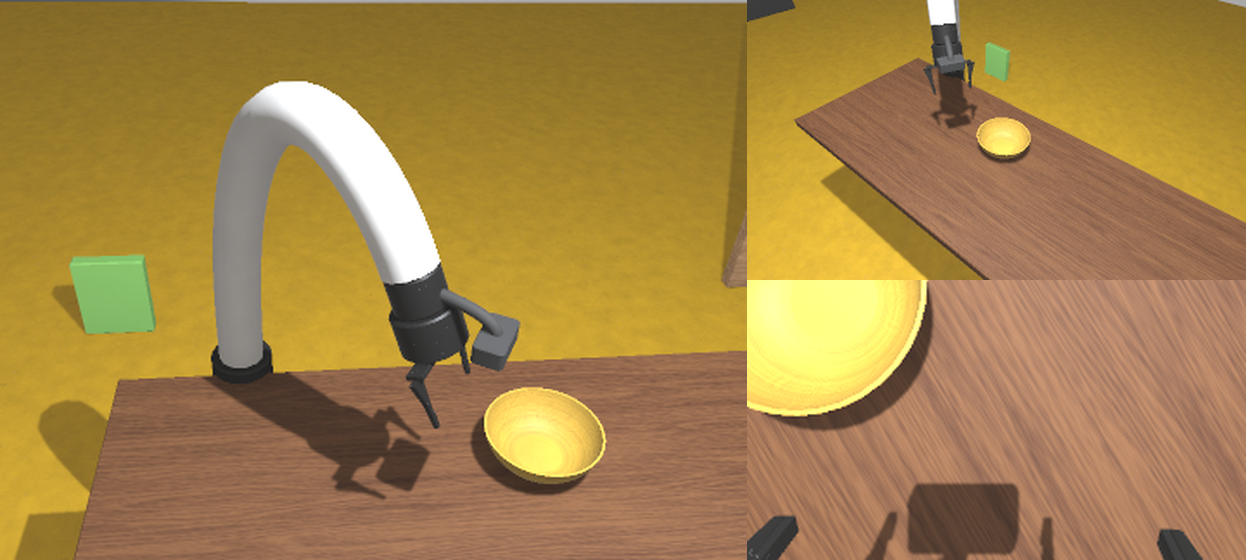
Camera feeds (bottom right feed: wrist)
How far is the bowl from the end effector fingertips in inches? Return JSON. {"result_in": 9.6}
